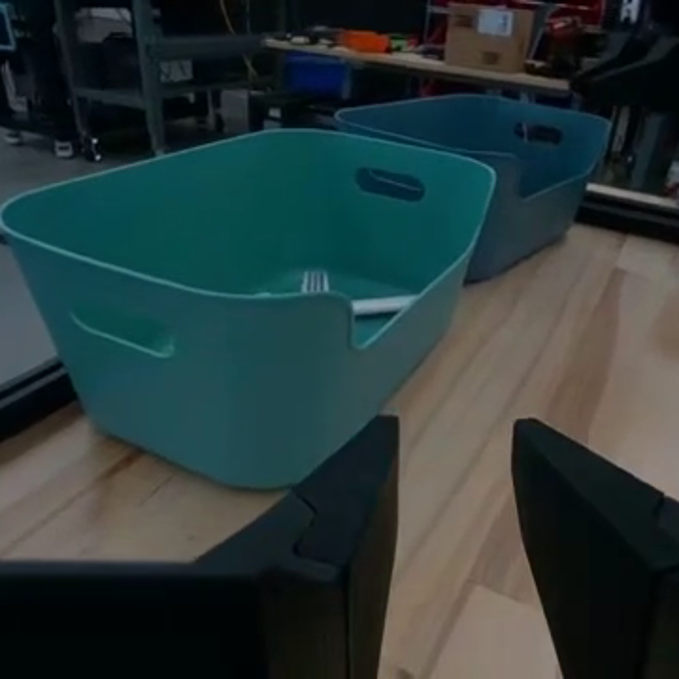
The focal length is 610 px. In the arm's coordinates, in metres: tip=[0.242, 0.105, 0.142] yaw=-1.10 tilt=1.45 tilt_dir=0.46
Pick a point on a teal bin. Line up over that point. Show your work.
Teal bin: at (238, 359)
Spot straight below the gripper: below the picture
Gap right in the picture ≈ -0.076 m
Gap up in the picture ≈ 0.126 m
Picture right, in the arm's axes = (cos(yaw), sin(yaw)) = (cos(-1.10), sin(-1.10)) = (0.454, -0.891)
Picture up, in the arm's axes = (-sin(yaw), cos(yaw)) = (0.891, 0.454)
Move = gap right × picture right + gap up × picture up = -0.076 × (0.454, -0.891) + 0.126 × (0.891, 0.454) = (0.078, 0.125) m
Target = tip + move = (0.242, 0.105) + (0.078, 0.125) = (0.320, 0.230) m
Length of the move = √(0.078² + 0.125²) = 0.147 m
Lined up before moving (within 0.02 m)? 0.147 ≥ 0.02, so no
